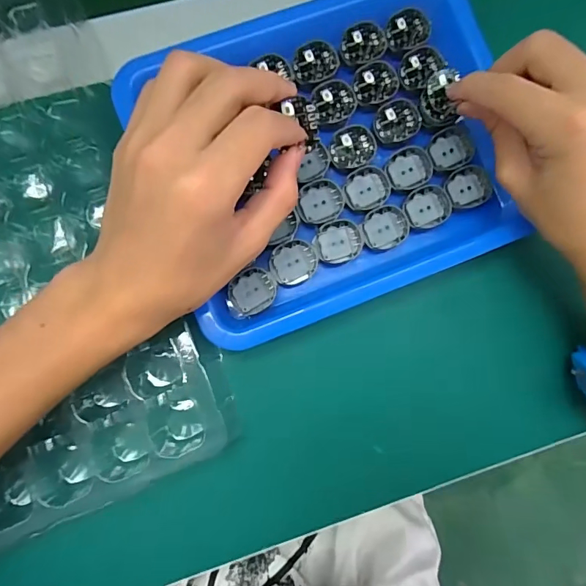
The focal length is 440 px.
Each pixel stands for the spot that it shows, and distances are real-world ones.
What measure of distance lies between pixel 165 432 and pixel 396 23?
28.4cm

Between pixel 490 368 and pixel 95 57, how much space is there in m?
0.324

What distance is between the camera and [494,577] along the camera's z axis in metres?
0.963

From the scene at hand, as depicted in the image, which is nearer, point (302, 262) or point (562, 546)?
point (302, 262)

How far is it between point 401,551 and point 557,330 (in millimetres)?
212

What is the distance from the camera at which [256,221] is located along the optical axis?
203 mm

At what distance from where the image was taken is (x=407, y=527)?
35.6 cm

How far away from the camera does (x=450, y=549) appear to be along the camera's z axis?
102.5 cm

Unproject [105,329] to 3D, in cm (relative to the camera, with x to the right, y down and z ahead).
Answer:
(-8.3, 1.6, 19.3)

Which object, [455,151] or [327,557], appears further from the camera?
[327,557]

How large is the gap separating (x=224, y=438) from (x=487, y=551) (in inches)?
39.43

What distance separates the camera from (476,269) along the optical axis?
28.5 centimetres

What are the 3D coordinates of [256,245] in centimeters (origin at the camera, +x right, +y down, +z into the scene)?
(-1.7, -2.3, 20.8)

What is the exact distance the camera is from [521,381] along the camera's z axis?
0.921 feet

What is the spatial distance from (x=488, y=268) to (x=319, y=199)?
121 millimetres

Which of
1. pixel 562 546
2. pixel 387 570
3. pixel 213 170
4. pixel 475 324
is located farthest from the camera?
pixel 562 546

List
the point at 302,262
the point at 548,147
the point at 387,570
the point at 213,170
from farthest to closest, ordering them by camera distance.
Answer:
the point at 387,570 → the point at 302,262 → the point at 548,147 → the point at 213,170

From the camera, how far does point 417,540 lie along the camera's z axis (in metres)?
0.360

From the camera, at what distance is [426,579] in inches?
14.10

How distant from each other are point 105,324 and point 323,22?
0.215m

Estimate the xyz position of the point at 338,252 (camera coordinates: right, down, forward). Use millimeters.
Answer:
(27, -25, 263)

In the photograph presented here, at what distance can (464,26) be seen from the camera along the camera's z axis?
264 millimetres
